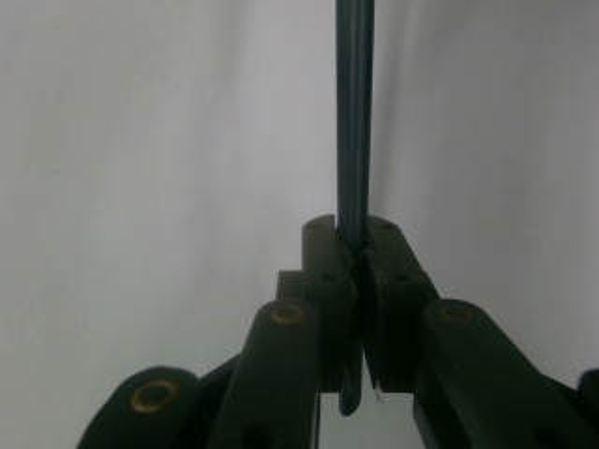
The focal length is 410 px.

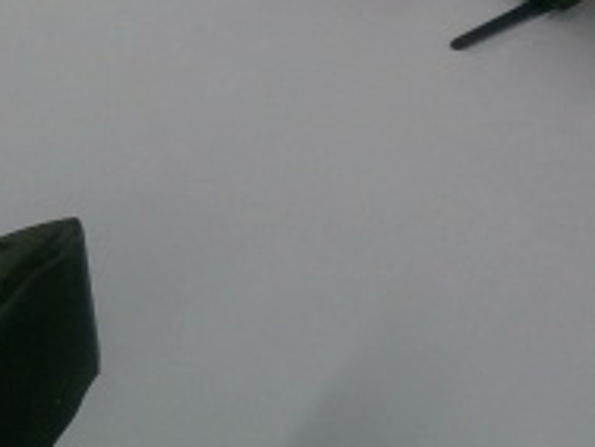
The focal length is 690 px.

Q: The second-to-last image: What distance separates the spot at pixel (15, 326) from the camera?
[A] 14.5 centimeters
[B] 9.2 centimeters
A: [A]
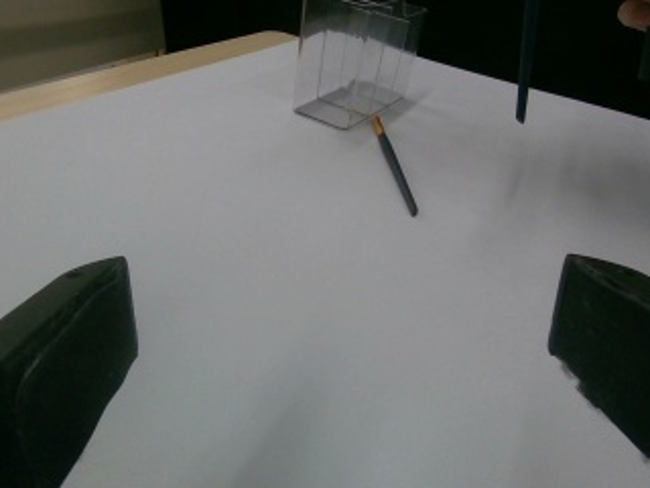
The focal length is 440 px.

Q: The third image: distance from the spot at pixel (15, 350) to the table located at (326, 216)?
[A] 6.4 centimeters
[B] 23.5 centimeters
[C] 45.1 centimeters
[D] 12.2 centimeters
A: [B]
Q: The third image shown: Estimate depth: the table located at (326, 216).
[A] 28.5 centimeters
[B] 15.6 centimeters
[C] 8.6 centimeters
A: [A]
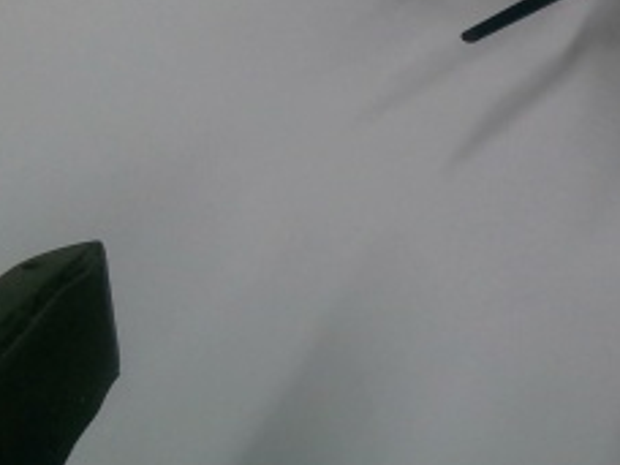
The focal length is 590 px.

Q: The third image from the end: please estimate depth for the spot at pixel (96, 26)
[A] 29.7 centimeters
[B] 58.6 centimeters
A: [A]
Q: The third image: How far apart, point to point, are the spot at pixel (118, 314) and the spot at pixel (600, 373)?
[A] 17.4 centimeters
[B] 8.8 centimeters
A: [B]
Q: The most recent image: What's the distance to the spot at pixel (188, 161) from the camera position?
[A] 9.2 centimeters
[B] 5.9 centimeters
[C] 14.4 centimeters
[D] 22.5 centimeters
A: [D]
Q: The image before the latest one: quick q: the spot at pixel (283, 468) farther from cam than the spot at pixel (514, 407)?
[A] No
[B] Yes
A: [A]
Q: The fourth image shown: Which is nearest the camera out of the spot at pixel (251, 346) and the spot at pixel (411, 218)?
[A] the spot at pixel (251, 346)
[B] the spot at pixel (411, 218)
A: [A]
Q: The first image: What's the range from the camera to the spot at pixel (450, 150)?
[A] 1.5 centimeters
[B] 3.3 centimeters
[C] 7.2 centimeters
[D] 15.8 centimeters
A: [D]
